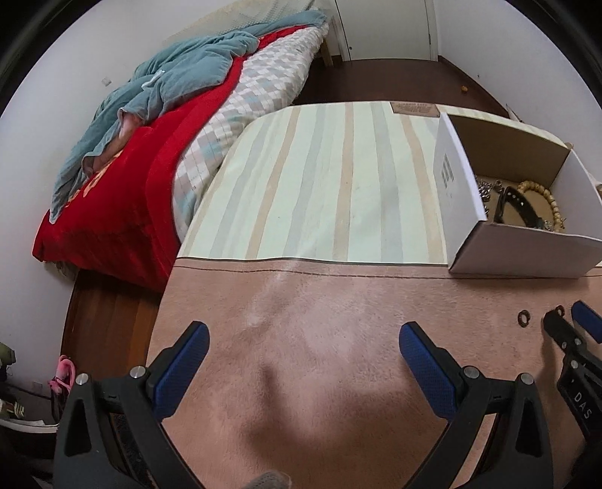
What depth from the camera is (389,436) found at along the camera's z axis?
0.11 metres

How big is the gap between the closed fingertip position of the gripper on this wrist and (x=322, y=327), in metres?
0.04

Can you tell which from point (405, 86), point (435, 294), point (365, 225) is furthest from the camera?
point (405, 86)

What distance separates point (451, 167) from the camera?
0.14 m

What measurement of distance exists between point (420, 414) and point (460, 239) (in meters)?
0.12

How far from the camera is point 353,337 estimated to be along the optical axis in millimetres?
155

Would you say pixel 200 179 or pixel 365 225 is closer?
pixel 365 225

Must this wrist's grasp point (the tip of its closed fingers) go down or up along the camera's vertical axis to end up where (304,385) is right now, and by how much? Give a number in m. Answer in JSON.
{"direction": "down", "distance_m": 0.058}

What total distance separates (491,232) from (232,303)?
200mm

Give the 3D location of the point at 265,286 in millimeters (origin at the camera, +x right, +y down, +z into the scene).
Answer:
(-32, 26, 192)

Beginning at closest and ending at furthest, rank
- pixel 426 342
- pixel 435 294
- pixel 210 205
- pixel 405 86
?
pixel 426 342 < pixel 435 294 < pixel 210 205 < pixel 405 86

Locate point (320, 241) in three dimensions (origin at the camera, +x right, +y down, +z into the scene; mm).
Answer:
(15, -12, 198)

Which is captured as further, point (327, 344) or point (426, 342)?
point (327, 344)

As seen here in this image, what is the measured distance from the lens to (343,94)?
3.889 ft

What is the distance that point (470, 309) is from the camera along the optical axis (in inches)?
5.41

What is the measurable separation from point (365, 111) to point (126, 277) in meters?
0.69

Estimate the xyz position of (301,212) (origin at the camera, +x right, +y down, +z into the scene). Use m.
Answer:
(-0.001, -0.041, 0.218)

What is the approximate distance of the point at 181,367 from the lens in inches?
3.01

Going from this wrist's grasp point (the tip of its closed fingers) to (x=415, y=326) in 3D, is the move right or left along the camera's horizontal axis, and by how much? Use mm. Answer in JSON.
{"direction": "right", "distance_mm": 56}

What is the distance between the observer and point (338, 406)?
13.4 centimetres

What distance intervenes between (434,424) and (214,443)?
0.17m

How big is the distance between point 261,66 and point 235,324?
0.66m

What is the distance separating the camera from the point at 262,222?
0.23 m

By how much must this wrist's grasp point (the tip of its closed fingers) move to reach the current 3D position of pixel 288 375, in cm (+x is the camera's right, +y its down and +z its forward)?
(-1.0, 5.3, 2.3)

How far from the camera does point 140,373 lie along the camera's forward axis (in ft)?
0.20

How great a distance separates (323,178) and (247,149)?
0.460ft
